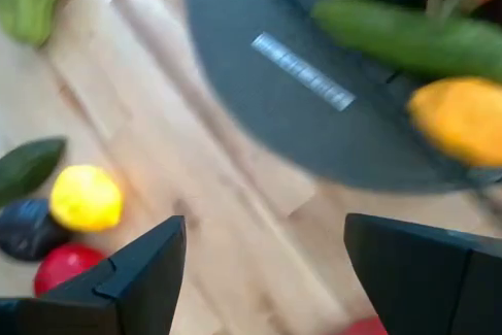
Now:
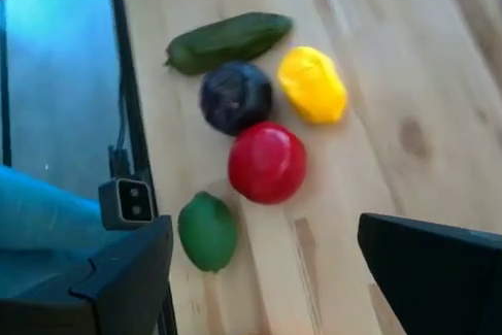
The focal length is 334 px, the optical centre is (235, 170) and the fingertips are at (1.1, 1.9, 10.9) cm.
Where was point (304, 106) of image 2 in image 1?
[80, 225]
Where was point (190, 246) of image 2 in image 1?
out of view
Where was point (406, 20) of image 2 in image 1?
[147, 113]
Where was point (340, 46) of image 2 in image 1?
[108, 150]
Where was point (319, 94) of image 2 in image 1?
[84, 213]
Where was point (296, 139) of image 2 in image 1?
[87, 253]
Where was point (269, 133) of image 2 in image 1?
[58, 261]
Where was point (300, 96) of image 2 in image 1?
[72, 219]
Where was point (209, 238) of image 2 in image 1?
out of view
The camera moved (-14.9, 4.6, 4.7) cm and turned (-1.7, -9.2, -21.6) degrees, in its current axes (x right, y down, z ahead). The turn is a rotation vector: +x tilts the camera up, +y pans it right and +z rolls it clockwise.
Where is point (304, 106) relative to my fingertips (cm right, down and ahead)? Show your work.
Match in image 1: (80, 225)
Lens distortion: small
Corrected for the turn = (80, 225) rotated by (1.7, 9.2, 21.6) degrees = (134, 165)
Shift in x = 134 - 304 = -170 px
Pixels from centre = 134 - 235 = -101 px
Depth = (focal length * move right - pixels from centre * move ahead) / shift = (334 * (-14.9) - (-101) * 4.7) / (-170) = (-4976.6 - (-474.7)) / (-170) = -4501.9 / (-170) = 26.5 cm
Right of the camera = (x - centre x) * depth / focal length = (304 - 235) * 26.5 / 334 = 5.5 cm
Down from the camera = (y - centre y) * depth / focal length = (106 - 170) * 26.5 / 334 = -5.1 cm
From the fingertips = (right, down, depth) - fingertips = (5.5, -5.1, 26.5) - (1.1, 1.9, 10.9) = (4.4, -7.0, 15.6) cm
Between the fingers? no
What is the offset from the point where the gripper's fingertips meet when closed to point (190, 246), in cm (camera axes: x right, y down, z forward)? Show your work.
Match in image 1: out of view, so can't triangulate
Depth: about 28.5 cm
Right of the camera = (x - centre x) * depth / focal length = (190 - 235) * 28.5 / 334 = -3.8 cm
Down from the camera = (y - centre y) * depth / focal length = (246 - 170) * 28.5 / 334 = 6.5 cm
From the fingertips = (right, down, depth) - fingertips = (-3.8, 6.5, 28.5) - (1.1, 1.9, 10.9) = (-4.9, 4.6, 17.6) cm
Between the fingers? no
